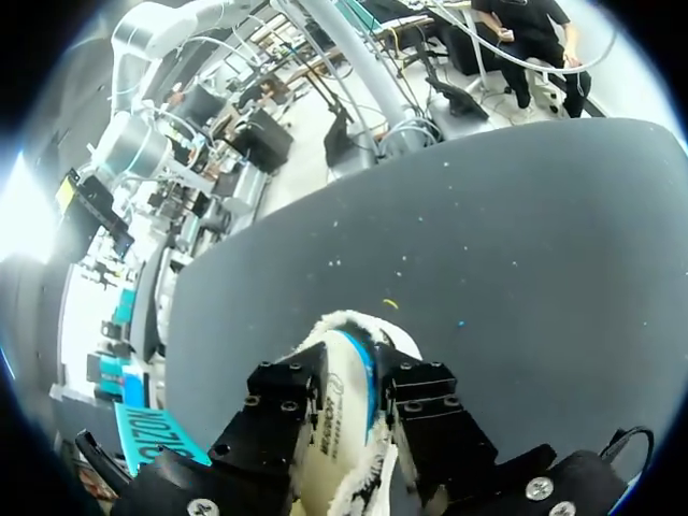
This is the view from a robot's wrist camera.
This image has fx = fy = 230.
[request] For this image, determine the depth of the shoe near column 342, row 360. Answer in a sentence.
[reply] From the viewpoint of this photo, the shoe near column 342, row 360 is 10.6 cm away.
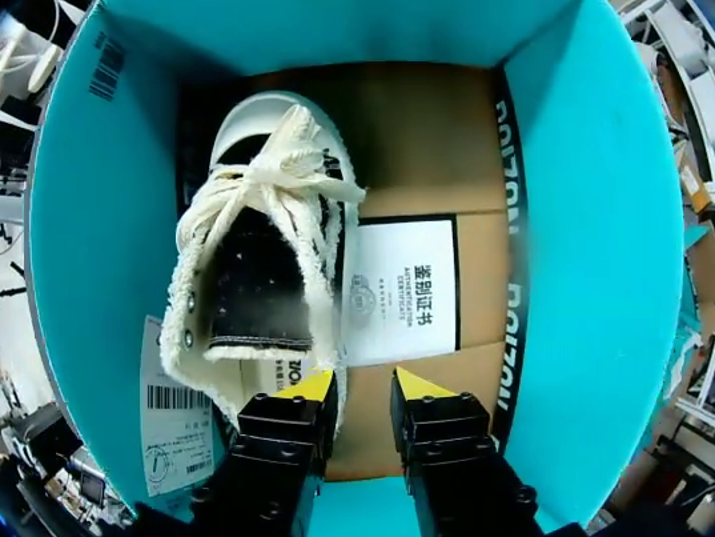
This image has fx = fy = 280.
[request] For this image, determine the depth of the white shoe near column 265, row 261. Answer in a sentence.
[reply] From the viewpoint of this photo, the white shoe near column 265, row 261 is 14.2 cm away.
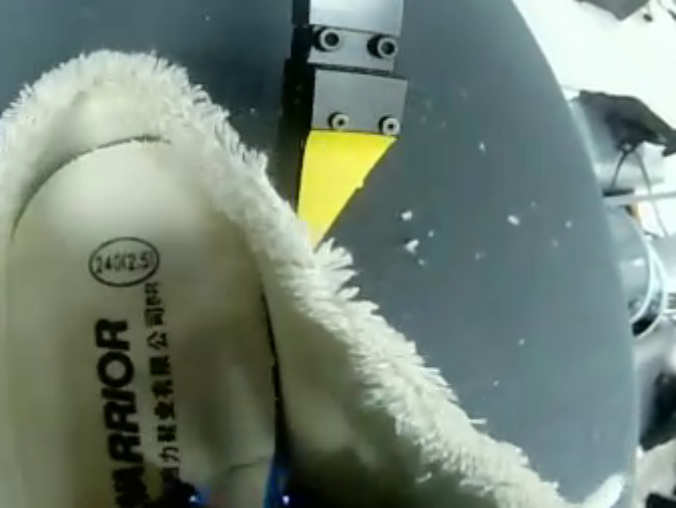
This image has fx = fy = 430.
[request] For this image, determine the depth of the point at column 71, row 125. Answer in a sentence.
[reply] From the viewpoint of this photo, the point at column 71, row 125 is 8.0 cm away.
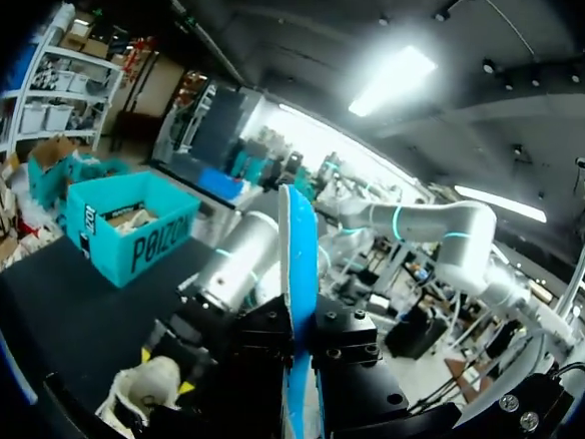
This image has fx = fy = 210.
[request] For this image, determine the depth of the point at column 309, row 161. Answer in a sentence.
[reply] From the viewpoint of this photo, the point at column 309, row 161 is 458.5 cm away.
